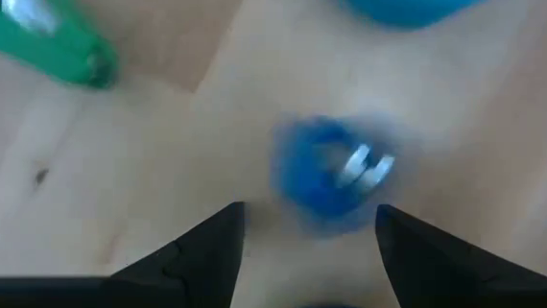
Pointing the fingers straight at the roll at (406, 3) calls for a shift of 24 millimetres to the right and 67 millimetres up.
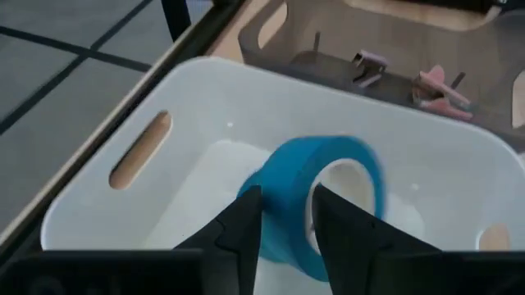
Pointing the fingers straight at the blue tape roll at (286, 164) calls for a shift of 1 millimetre to the left and 15 millimetres up.
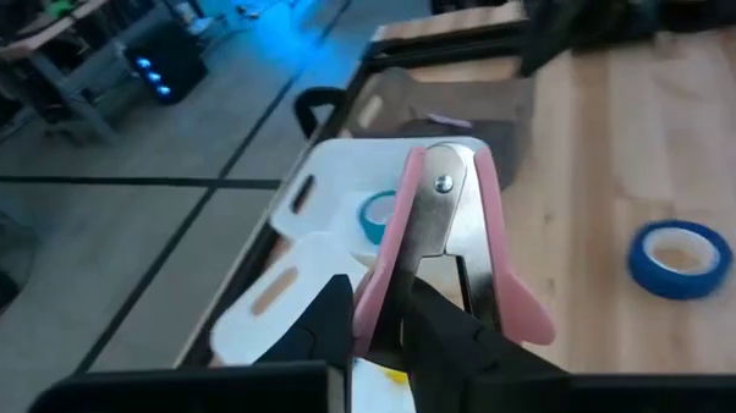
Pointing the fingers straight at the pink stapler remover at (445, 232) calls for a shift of 15 millimetres to the right and 19 millimetres up.
